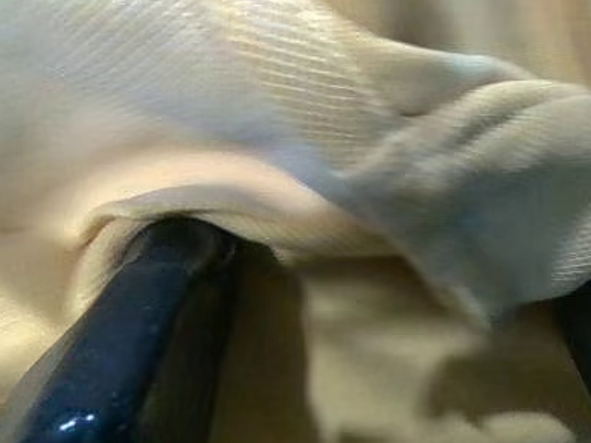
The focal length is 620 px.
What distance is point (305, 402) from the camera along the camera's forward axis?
9.6 cm

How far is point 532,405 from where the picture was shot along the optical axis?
0.094 m

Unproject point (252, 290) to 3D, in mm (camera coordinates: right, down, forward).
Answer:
(-6, 10, 94)

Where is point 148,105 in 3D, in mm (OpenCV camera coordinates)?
(-18, -14, 76)

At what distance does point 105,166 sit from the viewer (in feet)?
0.284

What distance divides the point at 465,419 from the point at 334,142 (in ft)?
0.178

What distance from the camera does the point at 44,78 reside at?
7.6cm

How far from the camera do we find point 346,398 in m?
0.096

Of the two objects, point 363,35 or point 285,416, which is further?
point 285,416

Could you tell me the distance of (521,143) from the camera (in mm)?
69

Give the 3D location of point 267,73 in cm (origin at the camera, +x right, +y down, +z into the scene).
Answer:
(-0.3, -1.6, 6.7)

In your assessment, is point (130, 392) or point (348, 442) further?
point (348, 442)

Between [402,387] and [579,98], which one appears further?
[402,387]

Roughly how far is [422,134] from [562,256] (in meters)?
0.026

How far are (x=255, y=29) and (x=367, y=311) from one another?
4.7 cm

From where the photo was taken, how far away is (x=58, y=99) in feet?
0.259

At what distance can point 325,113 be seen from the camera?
6.7 centimetres

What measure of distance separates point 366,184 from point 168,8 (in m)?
0.028

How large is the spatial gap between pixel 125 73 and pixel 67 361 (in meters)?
0.032

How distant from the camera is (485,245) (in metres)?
0.076

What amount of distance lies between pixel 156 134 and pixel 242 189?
1.3cm
